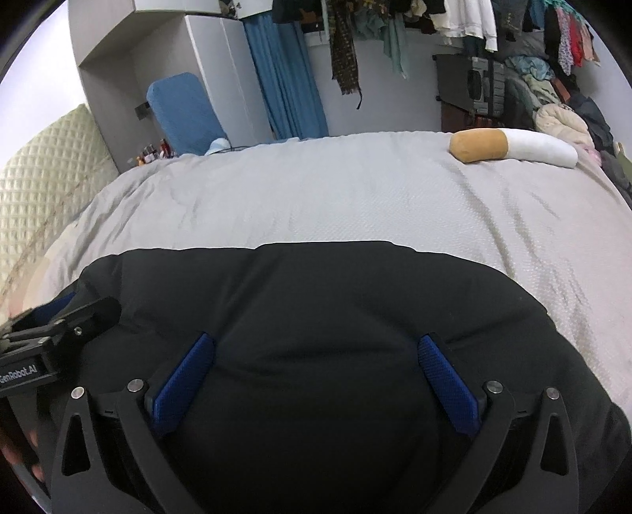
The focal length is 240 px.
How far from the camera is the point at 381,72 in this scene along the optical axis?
4.303ft

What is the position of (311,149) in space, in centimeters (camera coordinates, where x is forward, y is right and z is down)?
(51.8, -0.4, -26.4)

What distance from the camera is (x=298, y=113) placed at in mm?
1521

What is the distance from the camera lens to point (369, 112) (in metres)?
1.58

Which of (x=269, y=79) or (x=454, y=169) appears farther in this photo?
(x=269, y=79)

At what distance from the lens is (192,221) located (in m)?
0.41

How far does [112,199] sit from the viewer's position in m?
0.48

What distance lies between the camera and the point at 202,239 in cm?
36.0

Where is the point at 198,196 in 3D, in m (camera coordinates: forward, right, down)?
(0.469, -0.248, -0.145)

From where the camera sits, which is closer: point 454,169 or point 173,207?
point 454,169

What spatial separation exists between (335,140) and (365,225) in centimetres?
33.9

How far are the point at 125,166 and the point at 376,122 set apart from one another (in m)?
1.75

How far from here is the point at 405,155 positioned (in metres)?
0.42

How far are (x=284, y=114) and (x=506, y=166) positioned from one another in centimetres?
161.2

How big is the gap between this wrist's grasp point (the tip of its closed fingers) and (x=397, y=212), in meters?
0.24

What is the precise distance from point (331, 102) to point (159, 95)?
52.84 inches

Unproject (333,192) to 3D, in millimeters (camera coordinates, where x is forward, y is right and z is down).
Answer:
(378, 33, -115)

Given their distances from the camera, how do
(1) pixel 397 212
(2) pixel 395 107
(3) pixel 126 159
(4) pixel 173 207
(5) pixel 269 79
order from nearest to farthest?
(1) pixel 397 212
(4) pixel 173 207
(3) pixel 126 159
(5) pixel 269 79
(2) pixel 395 107

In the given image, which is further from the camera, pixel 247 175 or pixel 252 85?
pixel 252 85

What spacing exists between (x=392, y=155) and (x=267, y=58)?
1509mm

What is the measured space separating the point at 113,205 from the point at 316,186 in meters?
0.56

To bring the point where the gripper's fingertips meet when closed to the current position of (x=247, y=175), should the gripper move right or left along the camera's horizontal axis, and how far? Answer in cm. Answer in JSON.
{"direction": "left", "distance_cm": 14.3}

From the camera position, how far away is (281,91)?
1.40m

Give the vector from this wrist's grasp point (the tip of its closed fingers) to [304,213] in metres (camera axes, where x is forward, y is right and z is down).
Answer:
(0.224, -0.014, -0.110)

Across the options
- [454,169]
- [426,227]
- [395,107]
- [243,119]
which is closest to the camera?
[426,227]

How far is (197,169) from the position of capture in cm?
58.6
